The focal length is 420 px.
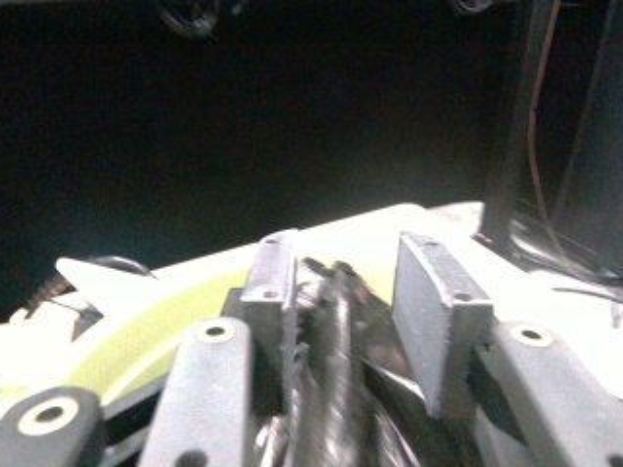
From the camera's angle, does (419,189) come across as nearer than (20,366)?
No

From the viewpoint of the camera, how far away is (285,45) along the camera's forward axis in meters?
1.112

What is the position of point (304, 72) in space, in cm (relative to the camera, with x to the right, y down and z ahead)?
(-1.9, -44.5, 116.9)

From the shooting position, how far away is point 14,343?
1.165 ft

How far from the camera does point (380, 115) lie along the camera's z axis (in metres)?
1.328

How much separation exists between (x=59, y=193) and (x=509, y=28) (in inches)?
56.08

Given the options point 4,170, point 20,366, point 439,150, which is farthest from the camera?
point 439,150

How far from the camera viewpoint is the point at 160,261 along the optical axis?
125.5 cm

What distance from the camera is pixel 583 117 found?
1.368 metres

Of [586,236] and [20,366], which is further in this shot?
[586,236]

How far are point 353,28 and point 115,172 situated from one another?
0.748 metres

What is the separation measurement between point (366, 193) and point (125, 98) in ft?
2.599

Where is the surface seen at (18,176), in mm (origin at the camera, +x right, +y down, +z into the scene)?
(-711, -140, 1009)

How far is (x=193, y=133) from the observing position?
112.3 cm

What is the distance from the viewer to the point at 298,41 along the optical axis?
112.2cm

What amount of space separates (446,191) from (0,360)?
1474mm

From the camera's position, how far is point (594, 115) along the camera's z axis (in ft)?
4.399
